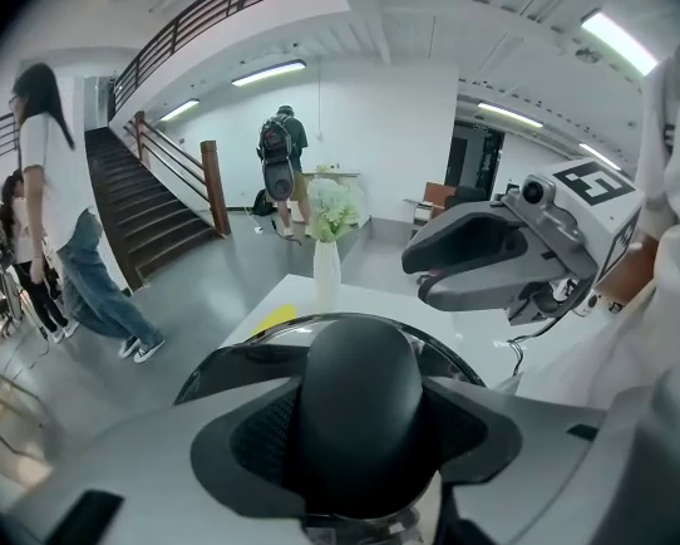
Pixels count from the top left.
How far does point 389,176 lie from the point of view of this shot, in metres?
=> 2.68 m.
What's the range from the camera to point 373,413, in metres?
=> 0.07 m.
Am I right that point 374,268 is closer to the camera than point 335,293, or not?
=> No.
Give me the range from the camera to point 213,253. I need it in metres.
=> 2.11 m.
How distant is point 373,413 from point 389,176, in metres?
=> 3.11 m.
